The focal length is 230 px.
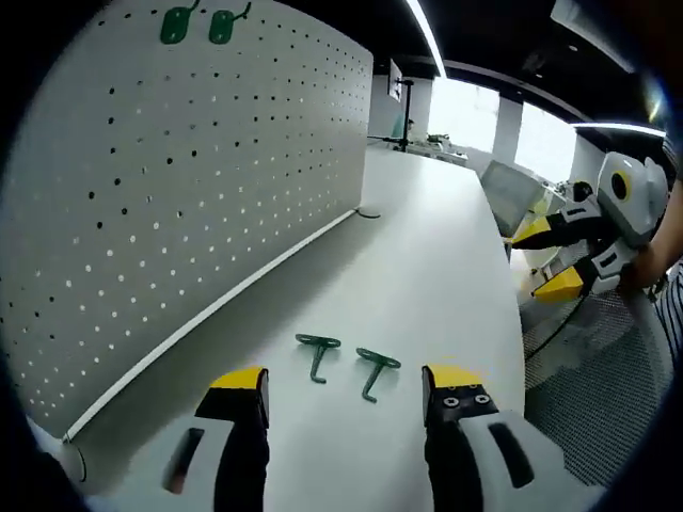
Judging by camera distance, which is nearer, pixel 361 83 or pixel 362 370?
pixel 362 370

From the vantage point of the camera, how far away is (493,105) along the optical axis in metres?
3.402

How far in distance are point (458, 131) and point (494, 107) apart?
123.0 centimetres

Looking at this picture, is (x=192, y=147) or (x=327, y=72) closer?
(x=192, y=147)

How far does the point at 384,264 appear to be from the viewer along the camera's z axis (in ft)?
1.116

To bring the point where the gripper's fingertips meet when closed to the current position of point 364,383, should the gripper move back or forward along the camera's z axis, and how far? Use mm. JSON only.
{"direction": "forward", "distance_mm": 59}

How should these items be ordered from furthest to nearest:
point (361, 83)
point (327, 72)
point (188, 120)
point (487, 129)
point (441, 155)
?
point (487, 129) → point (441, 155) → point (361, 83) → point (327, 72) → point (188, 120)

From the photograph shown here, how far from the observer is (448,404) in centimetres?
6.5

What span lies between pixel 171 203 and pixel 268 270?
17.5cm

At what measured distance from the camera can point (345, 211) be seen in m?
0.460

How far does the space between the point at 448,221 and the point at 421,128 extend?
5.271 m

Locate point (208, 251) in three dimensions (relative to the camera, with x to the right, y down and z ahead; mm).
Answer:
(-143, -12, 209)

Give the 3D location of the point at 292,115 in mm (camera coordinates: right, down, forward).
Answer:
(-64, -185, 237)

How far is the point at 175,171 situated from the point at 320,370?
22.3cm

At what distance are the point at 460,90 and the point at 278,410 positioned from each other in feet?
19.918

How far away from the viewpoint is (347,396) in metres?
0.172

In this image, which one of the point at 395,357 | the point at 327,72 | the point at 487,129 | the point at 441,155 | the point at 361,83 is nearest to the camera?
the point at 395,357

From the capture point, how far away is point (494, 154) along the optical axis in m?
3.999

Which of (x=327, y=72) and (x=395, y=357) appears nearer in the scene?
(x=395, y=357)

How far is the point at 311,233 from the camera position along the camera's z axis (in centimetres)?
37.5

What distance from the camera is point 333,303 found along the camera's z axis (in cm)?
26.6

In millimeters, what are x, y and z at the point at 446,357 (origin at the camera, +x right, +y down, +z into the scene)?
(109, 101, 206)

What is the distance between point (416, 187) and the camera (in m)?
0.741

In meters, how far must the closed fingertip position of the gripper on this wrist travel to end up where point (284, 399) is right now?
0.092

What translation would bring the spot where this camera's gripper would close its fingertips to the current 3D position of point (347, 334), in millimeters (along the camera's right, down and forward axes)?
(6, 25, 105)

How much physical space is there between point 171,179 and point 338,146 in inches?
11.11

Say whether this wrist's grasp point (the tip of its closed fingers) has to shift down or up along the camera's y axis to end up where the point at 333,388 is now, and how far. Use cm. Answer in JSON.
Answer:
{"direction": "down", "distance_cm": 6.1}
